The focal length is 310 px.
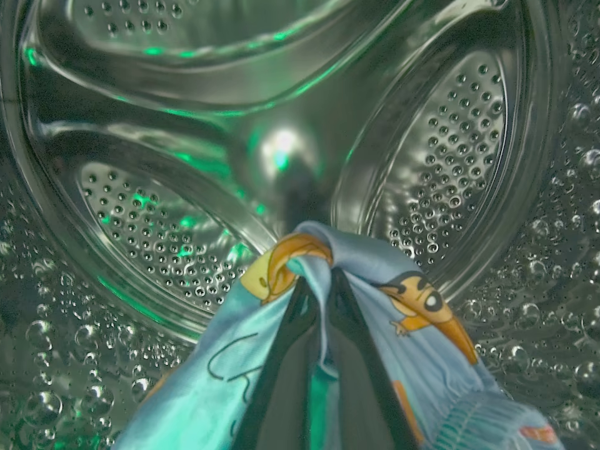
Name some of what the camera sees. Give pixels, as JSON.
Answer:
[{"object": "clothes", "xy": [370, 259]}, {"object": "washing machine", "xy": [447, 156]}]

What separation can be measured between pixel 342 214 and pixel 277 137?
0.312 ft

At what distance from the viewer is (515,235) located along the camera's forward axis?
268 mm

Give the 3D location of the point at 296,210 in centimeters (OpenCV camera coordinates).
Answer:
(-0.3, -1.5, 30.5)

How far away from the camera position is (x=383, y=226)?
0.311 m

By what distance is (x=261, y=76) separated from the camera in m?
0.256

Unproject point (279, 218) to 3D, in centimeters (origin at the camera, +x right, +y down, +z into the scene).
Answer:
(-2.0, -0.7, 31.0)

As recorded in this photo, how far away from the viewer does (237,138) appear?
0.281 metres

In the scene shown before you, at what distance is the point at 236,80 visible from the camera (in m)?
0.257

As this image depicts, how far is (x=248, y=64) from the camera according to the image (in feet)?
0.819

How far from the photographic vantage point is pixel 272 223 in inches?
12.32

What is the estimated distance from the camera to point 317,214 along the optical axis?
30.4 centimetres

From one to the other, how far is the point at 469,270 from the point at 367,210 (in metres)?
0.123

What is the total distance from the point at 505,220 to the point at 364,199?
134 mm
